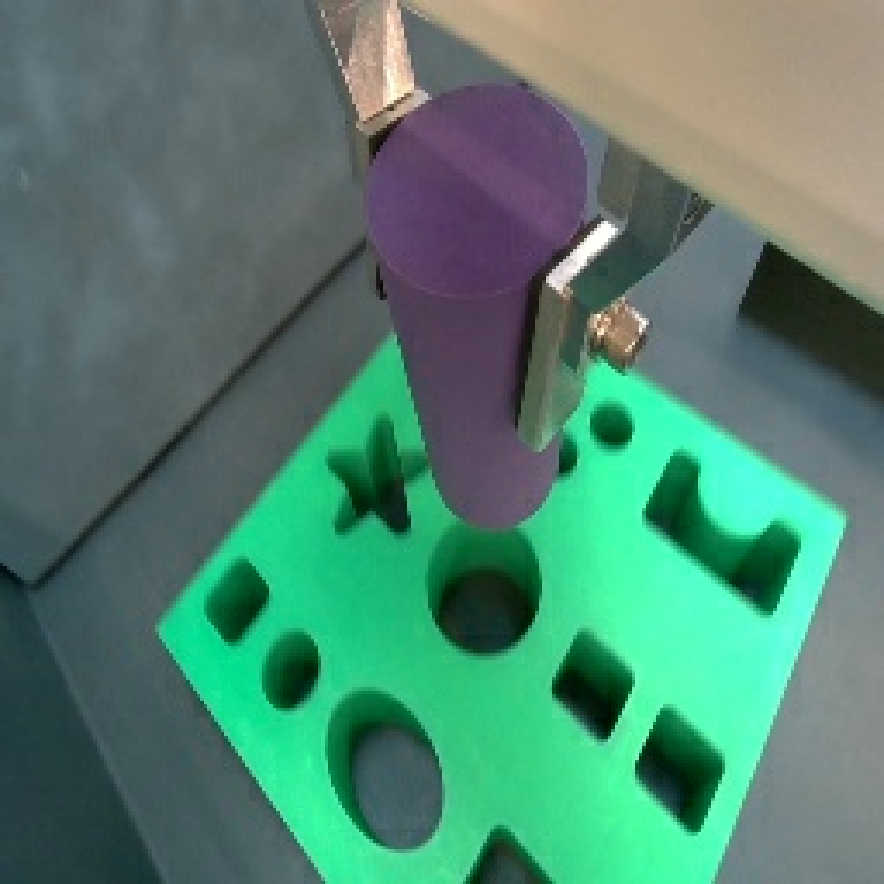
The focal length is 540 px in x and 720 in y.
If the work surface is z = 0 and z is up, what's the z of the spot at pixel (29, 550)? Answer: 1.6 cm.
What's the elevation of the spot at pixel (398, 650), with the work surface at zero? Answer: 4.8 cm.
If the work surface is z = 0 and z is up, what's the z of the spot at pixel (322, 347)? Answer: 0.0 cm.
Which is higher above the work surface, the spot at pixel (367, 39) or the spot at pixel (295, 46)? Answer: The spot at pixel (367, 39).
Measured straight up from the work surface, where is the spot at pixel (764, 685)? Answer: 4.7 cm.
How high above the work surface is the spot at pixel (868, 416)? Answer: 0.0 cm.
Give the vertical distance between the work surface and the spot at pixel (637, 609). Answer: 4.8 cm.
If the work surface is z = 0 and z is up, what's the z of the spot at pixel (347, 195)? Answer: 2.6 cm.
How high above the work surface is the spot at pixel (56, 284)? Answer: 7.9 cm.
